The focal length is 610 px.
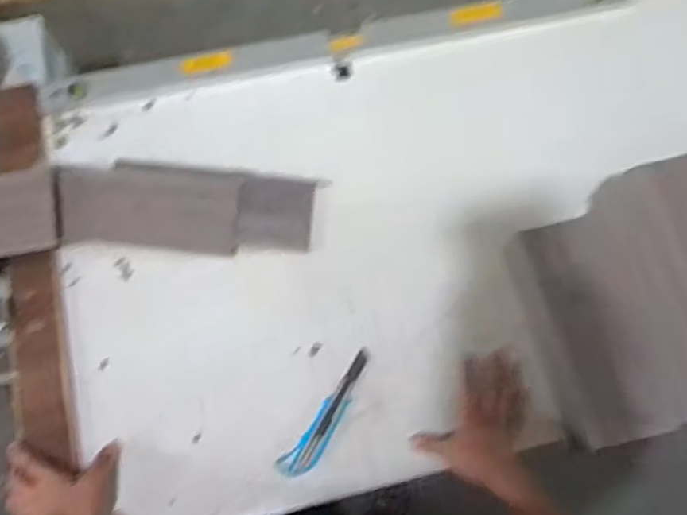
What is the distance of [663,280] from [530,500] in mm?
315

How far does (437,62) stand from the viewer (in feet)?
3.30

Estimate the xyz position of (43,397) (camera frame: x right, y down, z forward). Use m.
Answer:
(-0.414, 0.194, 0.849)

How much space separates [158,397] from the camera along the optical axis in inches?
33.64

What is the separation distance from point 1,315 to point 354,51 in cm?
66.3

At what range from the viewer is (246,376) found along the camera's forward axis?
85.8cm

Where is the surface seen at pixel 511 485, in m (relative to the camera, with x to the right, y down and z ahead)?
(0.210, 0.285, 0.766)

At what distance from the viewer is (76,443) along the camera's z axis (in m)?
0.83

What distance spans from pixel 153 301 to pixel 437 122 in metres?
0.54

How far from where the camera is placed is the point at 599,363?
80.4cm

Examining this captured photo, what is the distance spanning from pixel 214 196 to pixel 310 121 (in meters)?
0.22

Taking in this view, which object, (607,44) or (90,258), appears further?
(607,44)

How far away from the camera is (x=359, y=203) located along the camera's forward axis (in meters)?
0.95

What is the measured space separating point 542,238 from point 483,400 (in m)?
0.24

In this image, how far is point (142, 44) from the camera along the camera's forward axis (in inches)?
79.47

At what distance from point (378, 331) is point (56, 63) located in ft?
3.10

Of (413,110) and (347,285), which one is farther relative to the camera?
(413,110)

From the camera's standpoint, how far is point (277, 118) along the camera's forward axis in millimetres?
1012

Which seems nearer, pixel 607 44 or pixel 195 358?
pixel 195 358

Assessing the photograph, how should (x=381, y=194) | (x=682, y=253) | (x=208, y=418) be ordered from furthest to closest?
(x=381, y=194) → (x=208, y=418) → (x=682, y=253)

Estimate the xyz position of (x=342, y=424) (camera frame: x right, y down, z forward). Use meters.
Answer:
(-0.002, 0.228, 0.838)

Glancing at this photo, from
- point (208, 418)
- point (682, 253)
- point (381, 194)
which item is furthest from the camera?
point (381, 194)

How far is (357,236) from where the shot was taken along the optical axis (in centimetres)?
93.8
